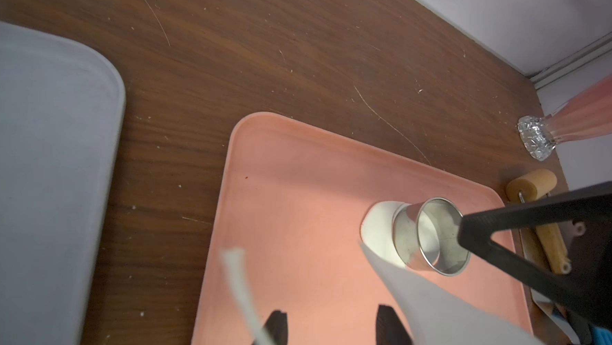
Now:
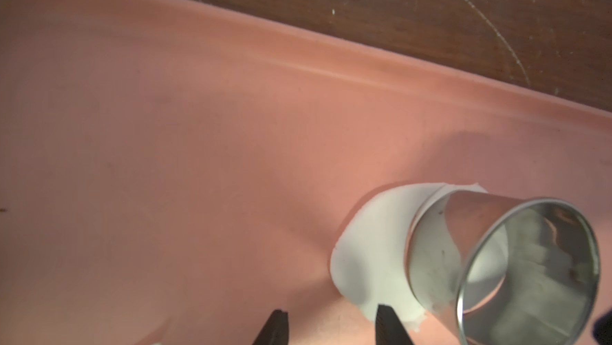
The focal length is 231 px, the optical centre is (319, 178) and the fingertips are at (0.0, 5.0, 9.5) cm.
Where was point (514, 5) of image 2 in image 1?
[418, 136]
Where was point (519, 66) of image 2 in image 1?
[426, 158]
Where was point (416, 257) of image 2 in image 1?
[397, 233]
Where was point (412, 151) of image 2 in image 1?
[387, 188]
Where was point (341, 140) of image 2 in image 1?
[360, 180]
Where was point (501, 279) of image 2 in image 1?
[438, 252]
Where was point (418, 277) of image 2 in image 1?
[399, 243]
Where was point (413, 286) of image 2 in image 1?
[397, 249]
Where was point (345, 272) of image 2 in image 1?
[366, 237]
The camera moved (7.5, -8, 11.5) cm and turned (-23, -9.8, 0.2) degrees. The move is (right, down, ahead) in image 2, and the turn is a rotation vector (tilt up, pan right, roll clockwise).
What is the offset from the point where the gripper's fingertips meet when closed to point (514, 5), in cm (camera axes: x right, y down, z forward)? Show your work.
Match in image 1: (418, 136)
Lens distortion: small, but non-square pixels can throw off triangulation
Estimated depth ≈ 13.5 cm
Right of the camera ≈ 11.4 cm
Down from the camera ≈ -9.5 cm
Offset = (right, down, depth) - fingertips = (11.4, -9.5, 13.5) - (0.0, 5.0, 9.5) = (11.4, -14.5, 4.0) cm
Between the fingers? no
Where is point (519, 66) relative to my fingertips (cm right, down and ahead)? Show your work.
Match in image 1: (426, 158)
Lens distortion: small, but non-square pixels can throw off triangulation
Estimated depth ≈ 13.9 cm
Right of the camera ≈ 12.0 cm
Down from the camera ≈ -6.4 cm
Offset = (right, down, depth) - fingertips = (12.0, -6.4, 13.9) - (0.0, 5.0, 9.5) = (12.0, -11.4, 4.4) cm
Between the fingers? no
